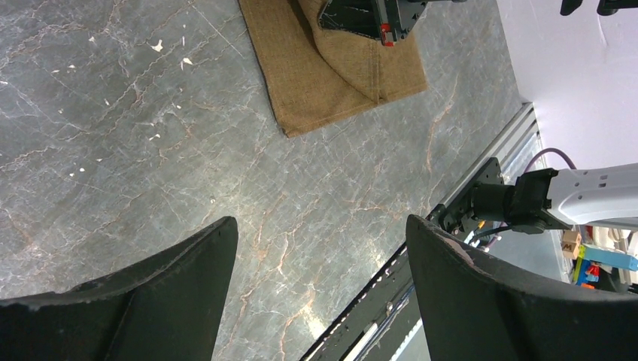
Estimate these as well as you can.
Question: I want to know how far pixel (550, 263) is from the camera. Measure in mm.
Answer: 795

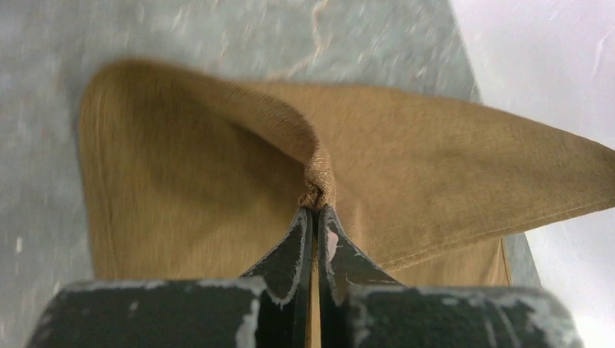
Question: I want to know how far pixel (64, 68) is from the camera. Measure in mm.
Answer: 190

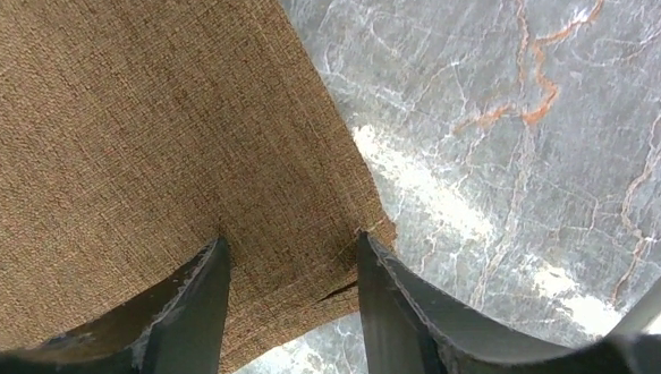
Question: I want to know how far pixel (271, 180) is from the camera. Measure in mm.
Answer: 146

